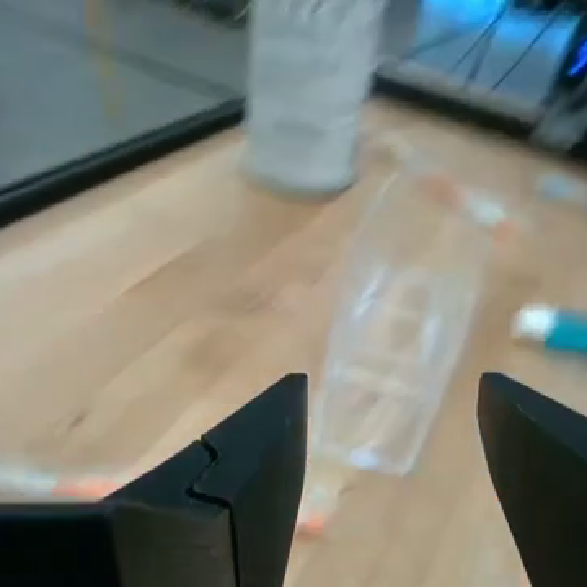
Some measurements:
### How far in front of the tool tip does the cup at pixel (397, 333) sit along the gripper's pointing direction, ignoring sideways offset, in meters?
0.226 m

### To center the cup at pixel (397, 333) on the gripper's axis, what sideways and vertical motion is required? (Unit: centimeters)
right 2.6 cm / down 8.6 cm

